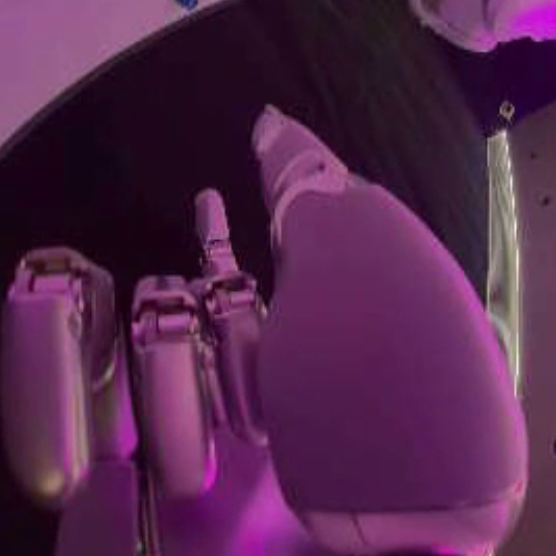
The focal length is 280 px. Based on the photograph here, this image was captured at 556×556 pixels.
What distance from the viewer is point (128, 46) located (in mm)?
237

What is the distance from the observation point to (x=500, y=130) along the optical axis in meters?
1.94

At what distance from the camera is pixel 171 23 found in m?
0.27

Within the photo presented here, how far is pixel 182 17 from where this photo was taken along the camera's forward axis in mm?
273

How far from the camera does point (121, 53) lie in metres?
0.24

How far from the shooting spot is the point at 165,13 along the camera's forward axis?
0.24 m

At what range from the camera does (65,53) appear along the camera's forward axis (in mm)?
168
